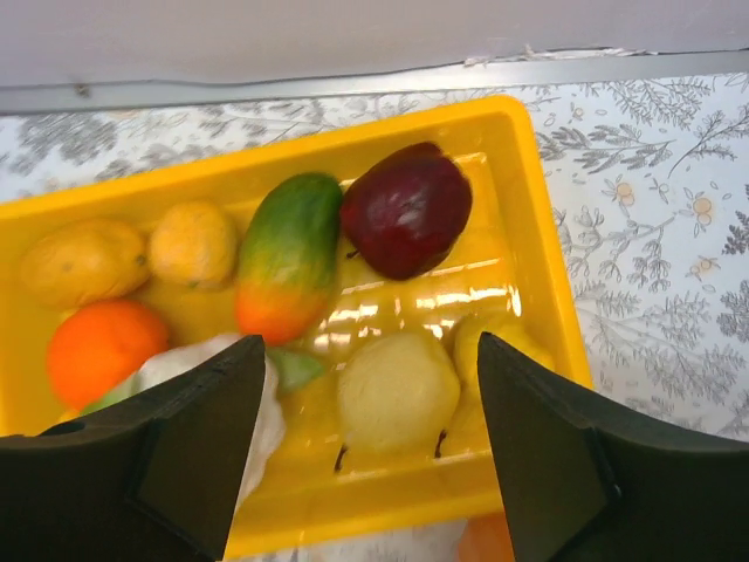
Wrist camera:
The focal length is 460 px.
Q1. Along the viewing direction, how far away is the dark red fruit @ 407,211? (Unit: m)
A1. About 0.277m.

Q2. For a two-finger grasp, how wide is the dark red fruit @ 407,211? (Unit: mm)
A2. About 78mm.

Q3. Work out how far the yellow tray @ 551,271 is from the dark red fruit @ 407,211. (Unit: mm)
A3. About 94mm.

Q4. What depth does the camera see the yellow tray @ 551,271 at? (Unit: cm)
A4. About 27.7cm.

